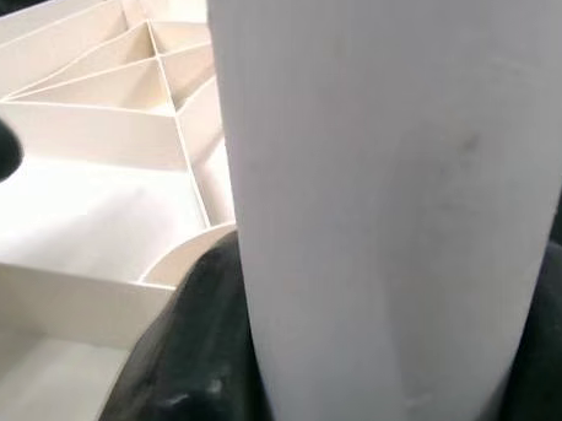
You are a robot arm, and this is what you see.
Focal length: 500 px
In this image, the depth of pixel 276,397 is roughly 6.3cm.
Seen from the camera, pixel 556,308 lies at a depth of 5.8cm.
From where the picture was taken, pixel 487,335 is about 5.4cm away.
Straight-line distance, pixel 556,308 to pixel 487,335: 1.1cm.
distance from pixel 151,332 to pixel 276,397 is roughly 1.7cm
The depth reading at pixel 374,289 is 5.2cm.
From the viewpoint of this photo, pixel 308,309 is 5.5cm away.
